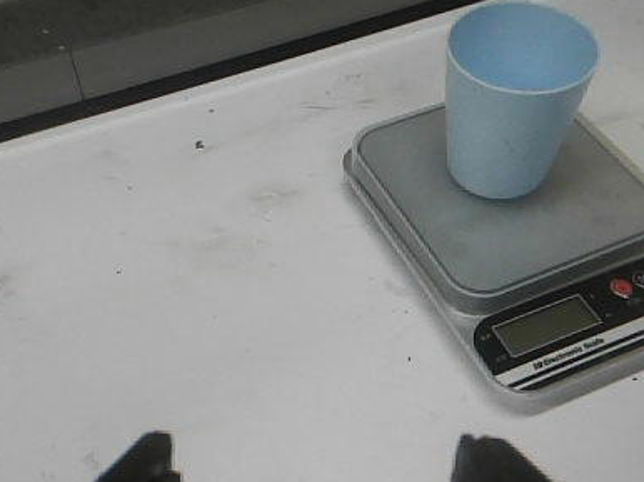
**Is it true that the cup is anywhere but the right half of the image?
a: no
b: yes**
a

**To find the cup in a copy of this photo flipped top-to-bottom, should you look on the right or left?
a: left
b: right**
b

**If the image is split into two equal columns numbered 0 and 1 from the right, which holds the scale seen at (568, 287), column 1 or column 0?
a: column 0
b: column 1**
a

